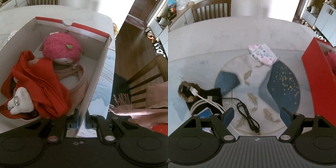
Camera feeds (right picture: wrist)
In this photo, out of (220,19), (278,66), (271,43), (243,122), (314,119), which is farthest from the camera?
(220,19)

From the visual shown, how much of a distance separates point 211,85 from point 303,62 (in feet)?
1.040

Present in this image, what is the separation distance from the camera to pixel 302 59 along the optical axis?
0.320 metres

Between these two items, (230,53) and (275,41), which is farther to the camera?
(275,41)

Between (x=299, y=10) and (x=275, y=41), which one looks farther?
(x=299, y=10)

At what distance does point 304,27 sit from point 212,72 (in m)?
0.594

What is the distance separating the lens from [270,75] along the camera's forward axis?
10.99 inches

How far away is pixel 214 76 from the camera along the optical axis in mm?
266

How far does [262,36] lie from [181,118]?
1.343 feet

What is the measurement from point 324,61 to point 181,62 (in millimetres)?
457

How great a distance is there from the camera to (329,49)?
9.93 inches

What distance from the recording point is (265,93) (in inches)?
9.90

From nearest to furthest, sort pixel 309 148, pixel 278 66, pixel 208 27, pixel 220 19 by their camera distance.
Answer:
pixel 309 148
pixel 278 66
pixel 208 27
pixel 220 19

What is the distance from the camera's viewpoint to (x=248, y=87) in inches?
10.13

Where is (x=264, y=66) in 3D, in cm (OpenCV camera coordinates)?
(3.9, -5.4, 29.3)

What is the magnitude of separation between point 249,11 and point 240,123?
1214mm

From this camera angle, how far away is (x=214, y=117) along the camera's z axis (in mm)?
90

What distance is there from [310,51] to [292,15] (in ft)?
3.862

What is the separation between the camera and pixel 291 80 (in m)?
0.276

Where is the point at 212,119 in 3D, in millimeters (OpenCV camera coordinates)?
(-39, 35, 86)

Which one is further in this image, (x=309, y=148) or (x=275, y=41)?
(x=275, y=41)

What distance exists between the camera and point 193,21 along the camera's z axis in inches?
30.02

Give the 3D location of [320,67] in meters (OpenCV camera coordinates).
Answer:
(0.183, -0.045, 0.212)
